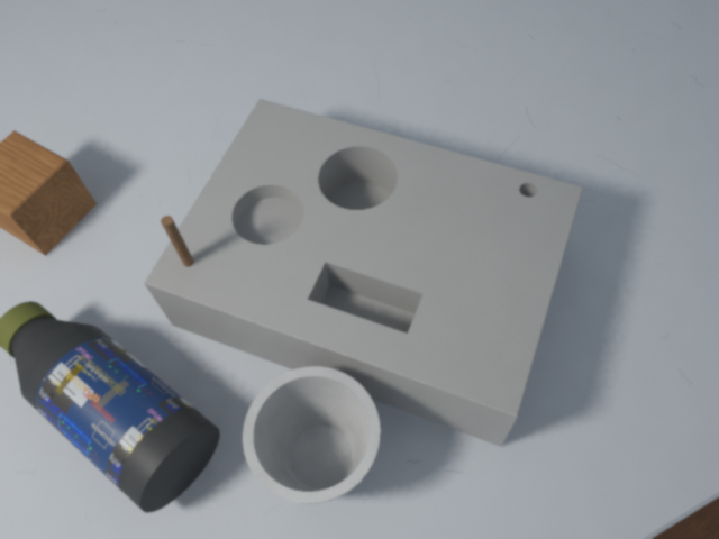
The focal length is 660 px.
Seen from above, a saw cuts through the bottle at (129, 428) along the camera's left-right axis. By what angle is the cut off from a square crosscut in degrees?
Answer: 48 degrees
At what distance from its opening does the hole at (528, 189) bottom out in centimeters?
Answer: 0.9 cm
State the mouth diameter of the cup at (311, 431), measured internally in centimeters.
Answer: 5.4 cm
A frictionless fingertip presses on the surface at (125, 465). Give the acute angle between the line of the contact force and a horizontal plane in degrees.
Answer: 54 degrees
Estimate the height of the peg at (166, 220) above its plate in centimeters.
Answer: 4.0 cm
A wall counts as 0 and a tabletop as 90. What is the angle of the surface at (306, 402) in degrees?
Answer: 14 degrees
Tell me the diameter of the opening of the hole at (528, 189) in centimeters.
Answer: 1.0 cm
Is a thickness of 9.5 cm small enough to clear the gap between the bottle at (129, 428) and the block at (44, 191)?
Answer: nope
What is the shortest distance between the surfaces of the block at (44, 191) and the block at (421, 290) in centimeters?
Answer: 9.1 cm
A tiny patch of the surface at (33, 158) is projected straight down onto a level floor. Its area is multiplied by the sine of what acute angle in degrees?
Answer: 90 degrees
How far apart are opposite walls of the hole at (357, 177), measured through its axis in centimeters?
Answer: 4.5 cm
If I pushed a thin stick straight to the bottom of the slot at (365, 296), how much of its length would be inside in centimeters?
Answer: 2.6 cm
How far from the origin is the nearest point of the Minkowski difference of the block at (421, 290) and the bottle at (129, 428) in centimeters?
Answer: 2.9 cm
